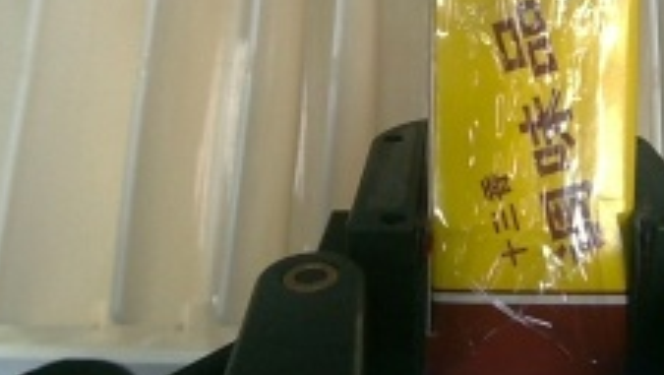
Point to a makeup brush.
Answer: No makeup brush in view
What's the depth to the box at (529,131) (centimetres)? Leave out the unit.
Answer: 7.4
